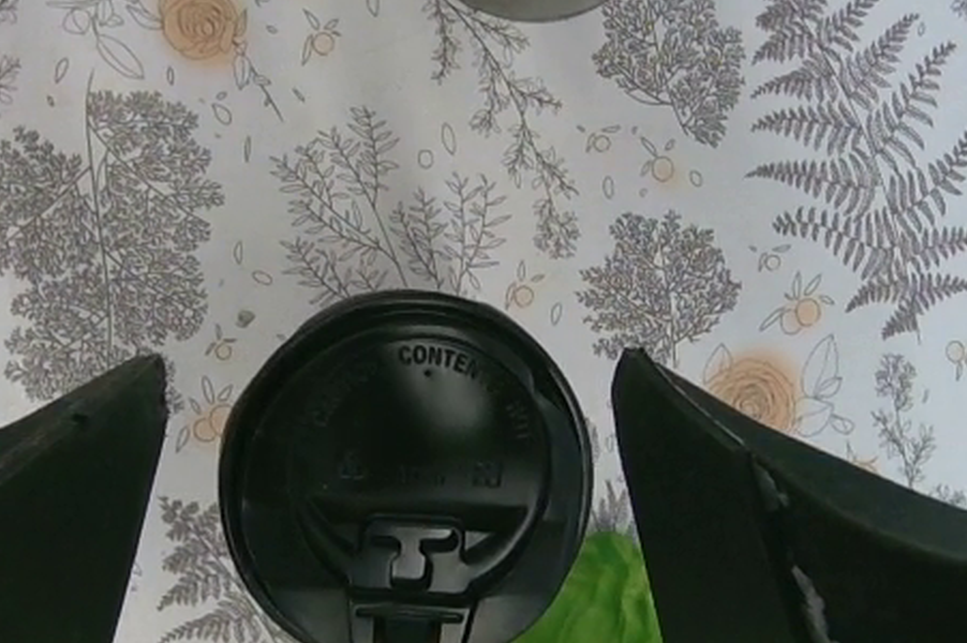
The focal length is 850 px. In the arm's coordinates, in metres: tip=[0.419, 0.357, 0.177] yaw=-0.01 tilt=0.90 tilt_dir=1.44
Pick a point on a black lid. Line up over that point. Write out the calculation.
Black lid: pixel (408, 459)
Spot straight below the gripper: (366, 354)
Offset right in the image: about 0.009 m
Offset up in the image: about -0.023 m
Image right, in the arm's axes = (cos(yaw), sin(yaw)) = (cos(-0.01), sin(-0.01)) = (1.000, -0.010)
Image up, in the arm's axes = (-sin(yaw), cos(yaw)) = (0.010, 1.000)
Move = offset right * image right + offset up * image up = 0.009 * (1.000, -0.010) + (-0.023) * (0.010, 1.000) = (0.009, -0.023) m
New position = tip + move = (0.419, 0.357) + (0.009, -0.023) = (0.428, 0.334) m
Distance to move = sqrt(0.009^2 + (-0.023)^2) = 0.025 m
Lined up already (within 0.02 m)? 0.025 >= 0.02, so no
